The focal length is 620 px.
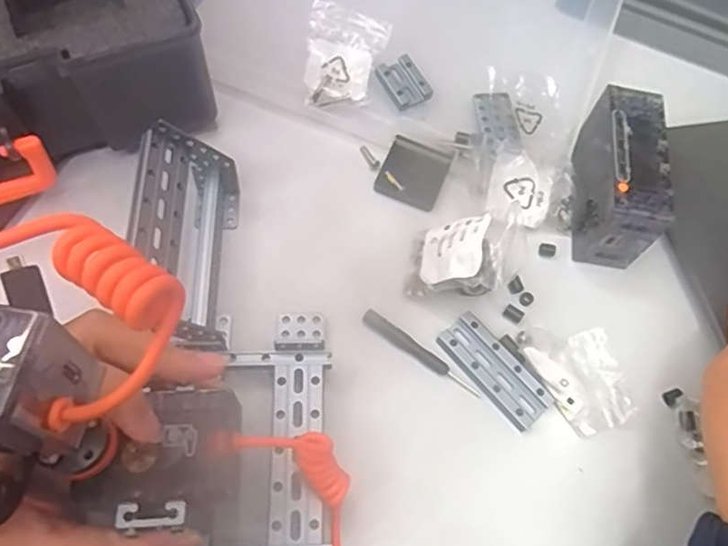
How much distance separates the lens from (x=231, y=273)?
0.335 m

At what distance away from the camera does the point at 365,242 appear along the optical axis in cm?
35.6

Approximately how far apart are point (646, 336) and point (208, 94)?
280 mm

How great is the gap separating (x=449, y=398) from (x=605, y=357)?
8.8 centimetres

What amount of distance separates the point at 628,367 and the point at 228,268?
222mm

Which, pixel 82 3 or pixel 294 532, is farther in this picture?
pixel 82 3

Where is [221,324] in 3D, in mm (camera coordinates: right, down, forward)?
(-74, 27, 323)

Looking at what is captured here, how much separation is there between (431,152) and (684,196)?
158 mm

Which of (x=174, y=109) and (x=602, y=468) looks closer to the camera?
(x=602, y=468)

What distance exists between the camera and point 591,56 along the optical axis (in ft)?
1.364

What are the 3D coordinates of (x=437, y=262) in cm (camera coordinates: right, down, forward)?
(3.8, -0.5, 32.1)

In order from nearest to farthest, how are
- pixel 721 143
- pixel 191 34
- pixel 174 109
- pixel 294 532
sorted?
pixel 294 532 → pixel 191 34 → pixel 174 109 → pixel 721 143

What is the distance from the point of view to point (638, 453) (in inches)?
12.20

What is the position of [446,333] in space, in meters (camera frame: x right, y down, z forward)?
(0.043, 0.032, 0.325)

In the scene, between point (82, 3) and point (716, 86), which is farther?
point (716, 86)

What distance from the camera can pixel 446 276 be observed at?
31.3 centimetres

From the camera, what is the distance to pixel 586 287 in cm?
35.5

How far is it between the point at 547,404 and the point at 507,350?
0.033 m

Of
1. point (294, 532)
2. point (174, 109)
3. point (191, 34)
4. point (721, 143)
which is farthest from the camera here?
point (721, 143)

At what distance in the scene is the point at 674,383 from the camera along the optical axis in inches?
13.01

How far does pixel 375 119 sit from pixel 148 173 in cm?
14.7

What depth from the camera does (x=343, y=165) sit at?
373mm

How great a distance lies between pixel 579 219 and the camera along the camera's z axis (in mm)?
364
